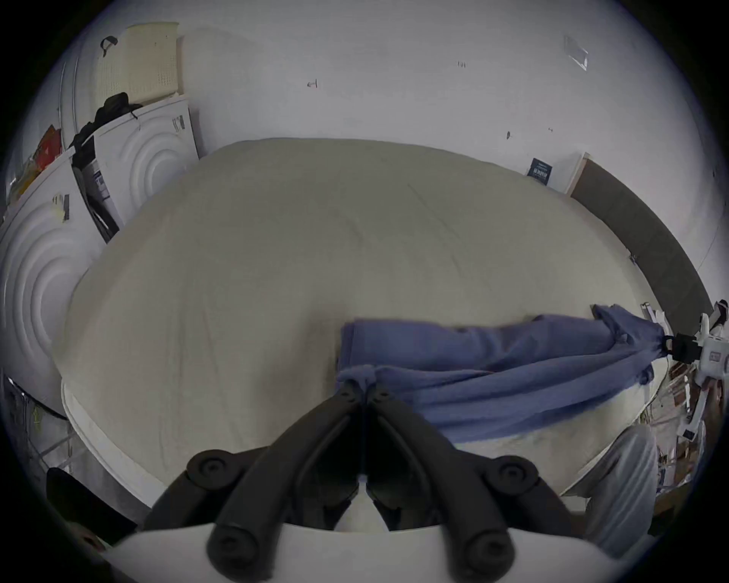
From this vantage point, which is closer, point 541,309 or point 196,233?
point 541,309

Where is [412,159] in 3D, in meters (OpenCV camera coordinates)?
(0.158, -0.445, 0.625)

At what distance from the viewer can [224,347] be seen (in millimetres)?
191

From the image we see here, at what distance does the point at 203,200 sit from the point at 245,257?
289 millimetres

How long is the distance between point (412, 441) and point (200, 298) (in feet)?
0.918

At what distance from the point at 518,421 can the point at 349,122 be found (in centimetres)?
113.2

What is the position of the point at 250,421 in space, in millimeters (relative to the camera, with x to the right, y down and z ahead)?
(-102, 115, 153)

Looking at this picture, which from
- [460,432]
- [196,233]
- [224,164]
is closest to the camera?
[460,432]

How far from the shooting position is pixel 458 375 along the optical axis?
6.39 inches

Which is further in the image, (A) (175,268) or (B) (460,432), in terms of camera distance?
(A) (175,268)

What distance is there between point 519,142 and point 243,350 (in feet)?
4.628

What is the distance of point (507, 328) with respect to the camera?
0.698 feet

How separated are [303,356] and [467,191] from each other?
54.4cm

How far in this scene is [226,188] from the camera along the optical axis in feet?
1.364

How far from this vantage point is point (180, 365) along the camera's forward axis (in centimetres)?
17.0

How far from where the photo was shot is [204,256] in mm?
268

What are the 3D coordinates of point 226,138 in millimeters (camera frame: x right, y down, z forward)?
(-718, -800, 777)

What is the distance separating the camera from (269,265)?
10.37 inches

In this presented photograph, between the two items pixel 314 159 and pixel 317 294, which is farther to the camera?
pixel 314 159

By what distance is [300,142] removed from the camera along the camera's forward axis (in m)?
0.726

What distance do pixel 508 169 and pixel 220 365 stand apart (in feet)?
4.393

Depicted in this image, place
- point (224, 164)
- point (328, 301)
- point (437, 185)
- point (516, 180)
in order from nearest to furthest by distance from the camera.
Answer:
point (328, 301)
point (437, 185)
point (224, 164)
point (516, 180)

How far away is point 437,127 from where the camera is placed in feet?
2.590
